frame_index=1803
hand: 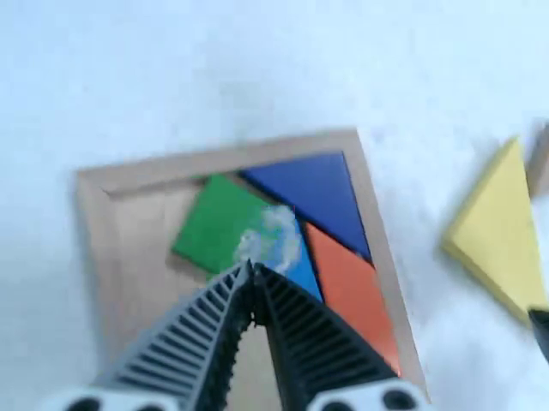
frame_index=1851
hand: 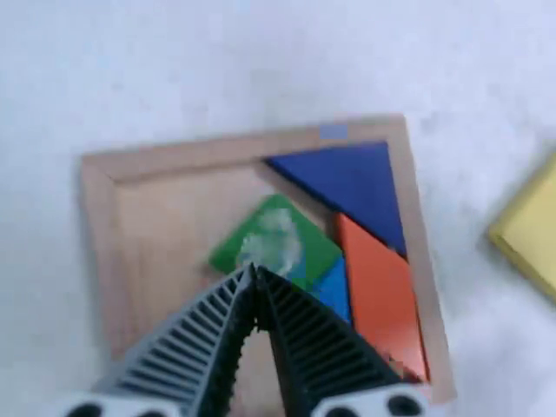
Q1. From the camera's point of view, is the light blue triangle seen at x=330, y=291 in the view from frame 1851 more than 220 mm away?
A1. Nope.

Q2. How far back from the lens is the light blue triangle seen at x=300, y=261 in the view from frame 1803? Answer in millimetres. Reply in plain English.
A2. Seen from the camera, the light blue triangle seen at x=300, y=261 in the view from frame 1803 lies at a depth of 151 mm.

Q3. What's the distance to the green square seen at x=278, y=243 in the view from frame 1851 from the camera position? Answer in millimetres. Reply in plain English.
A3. The camera sees the green square seen at x=278, y=243 in the view from frame 1851 at a depth of 131 mm.

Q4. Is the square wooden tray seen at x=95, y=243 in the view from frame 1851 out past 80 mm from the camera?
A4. Yep.

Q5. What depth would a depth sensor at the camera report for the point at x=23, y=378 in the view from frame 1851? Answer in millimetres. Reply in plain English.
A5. The camera sees the point at x=23, y=378 in the view from frame 1851 at a depth of 128 mm.

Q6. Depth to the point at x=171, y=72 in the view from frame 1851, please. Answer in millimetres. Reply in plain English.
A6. In camera coordinates, the point at x=171, y=72 in the view from frame 1851 has a depth of 136 mm.

